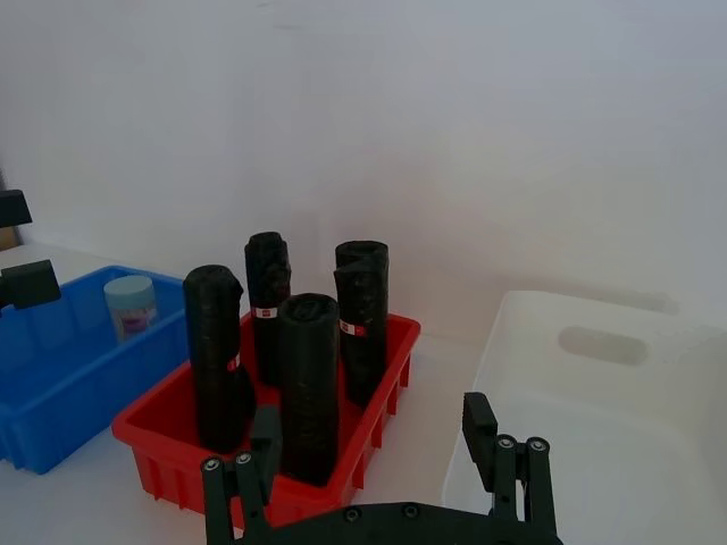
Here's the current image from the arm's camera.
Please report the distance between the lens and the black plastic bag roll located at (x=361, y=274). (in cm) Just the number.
38.2
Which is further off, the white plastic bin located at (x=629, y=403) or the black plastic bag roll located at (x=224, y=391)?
white plastic bin
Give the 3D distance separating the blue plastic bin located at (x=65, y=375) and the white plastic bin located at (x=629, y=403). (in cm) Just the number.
57.8
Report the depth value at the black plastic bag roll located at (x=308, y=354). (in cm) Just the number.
28.7
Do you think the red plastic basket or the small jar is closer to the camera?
red plastic basket
